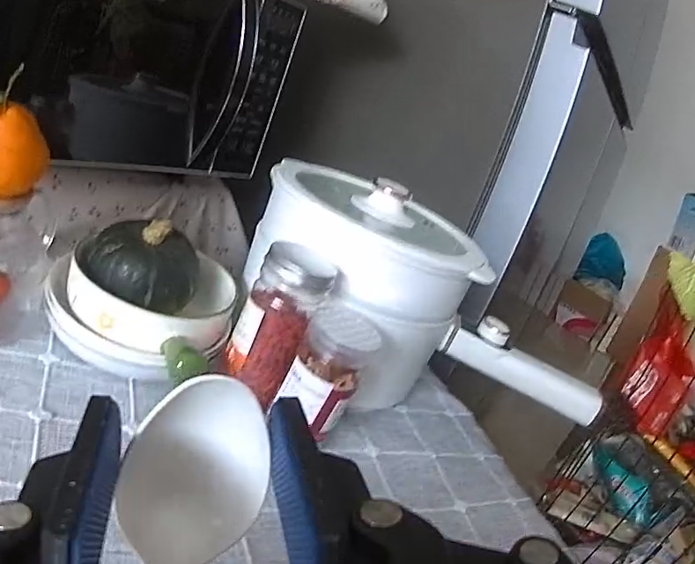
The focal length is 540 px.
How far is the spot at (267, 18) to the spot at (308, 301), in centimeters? Somewhere around 36.9 centimeters.
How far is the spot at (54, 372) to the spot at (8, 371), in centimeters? Somewhere around 3.8 centimeters.
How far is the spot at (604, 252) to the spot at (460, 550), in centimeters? Somewhere around 277.8 centimeters.
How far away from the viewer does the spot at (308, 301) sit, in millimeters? Estimated at 414 millimeters.
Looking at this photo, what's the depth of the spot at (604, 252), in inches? The camera is 99.2 inches from the spot at (604, 252).
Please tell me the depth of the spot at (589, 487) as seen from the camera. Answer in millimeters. It's about 614 millimeters away.
